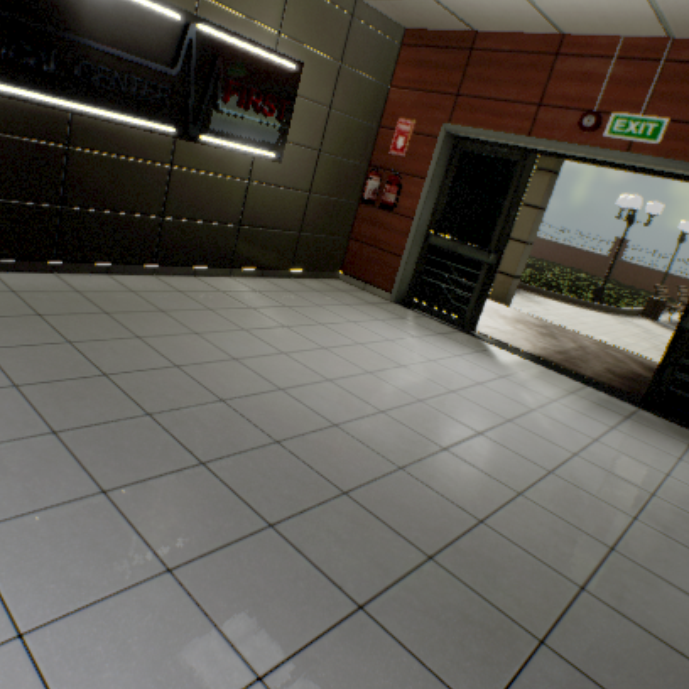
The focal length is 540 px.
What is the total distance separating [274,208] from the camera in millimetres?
6286

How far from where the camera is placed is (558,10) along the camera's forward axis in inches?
198

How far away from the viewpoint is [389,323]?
240 inches

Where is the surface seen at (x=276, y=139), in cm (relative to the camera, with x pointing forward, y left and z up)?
(583, 77, 226)

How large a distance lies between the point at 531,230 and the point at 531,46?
636 centimetres

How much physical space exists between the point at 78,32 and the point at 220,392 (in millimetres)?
3076

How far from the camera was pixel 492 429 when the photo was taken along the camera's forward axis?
398 cm

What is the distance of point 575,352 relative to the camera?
715cm

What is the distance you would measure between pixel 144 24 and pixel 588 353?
20.6 ft

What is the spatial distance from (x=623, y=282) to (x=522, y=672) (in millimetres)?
28892

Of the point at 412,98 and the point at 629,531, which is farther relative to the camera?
the point at 412,98

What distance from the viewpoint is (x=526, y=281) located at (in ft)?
57.8

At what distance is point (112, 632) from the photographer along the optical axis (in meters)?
1.62

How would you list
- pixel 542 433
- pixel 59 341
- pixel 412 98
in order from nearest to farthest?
pixel 59 341 < pixel 542 433 < pixel 412 98

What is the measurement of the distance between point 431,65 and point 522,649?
639 centimetres

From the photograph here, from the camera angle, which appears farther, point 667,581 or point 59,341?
point 59,341

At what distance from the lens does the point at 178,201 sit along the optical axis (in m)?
5.27

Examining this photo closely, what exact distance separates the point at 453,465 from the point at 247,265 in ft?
12.8

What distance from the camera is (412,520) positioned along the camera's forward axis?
2635 millimetres

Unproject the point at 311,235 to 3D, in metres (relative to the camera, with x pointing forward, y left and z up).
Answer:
(6.95, 0.45, 1.42)

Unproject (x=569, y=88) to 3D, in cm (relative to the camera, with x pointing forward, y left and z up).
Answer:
(566, -229, 263)

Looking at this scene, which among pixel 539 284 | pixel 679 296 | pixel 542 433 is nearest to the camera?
pixel 542 433

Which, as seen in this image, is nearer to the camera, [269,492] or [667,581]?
[269,492]
